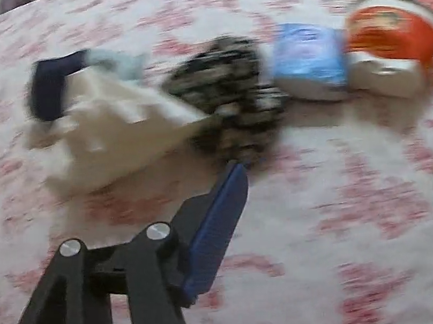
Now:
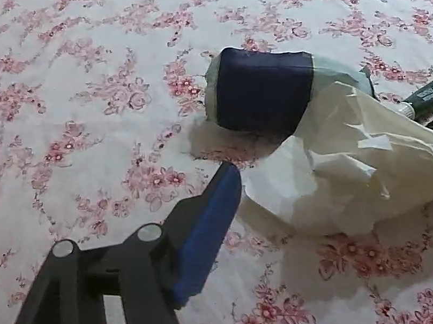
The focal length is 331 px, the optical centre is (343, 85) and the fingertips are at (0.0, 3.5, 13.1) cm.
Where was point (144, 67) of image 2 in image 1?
[11, 91]
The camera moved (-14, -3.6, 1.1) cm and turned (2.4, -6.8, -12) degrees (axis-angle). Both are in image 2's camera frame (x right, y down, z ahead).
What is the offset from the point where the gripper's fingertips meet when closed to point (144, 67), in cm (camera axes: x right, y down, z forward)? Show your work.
Same point in image 1: (11, 91)
Lens distortion: too large to triangulate
Depth ≈ 22.3 cm
Right of the camera ≈ -15.4 cm
Down from the camera ≈ -1.4 cm
From the fingertips = (right, down, depth) - fingertips = (-15.4, -1.4, 22.3) - (0.0, 3.5, 13.1) = (-15.4, -4.9, 9.2) cm
If I closed now, would that point be between the fingertips? no
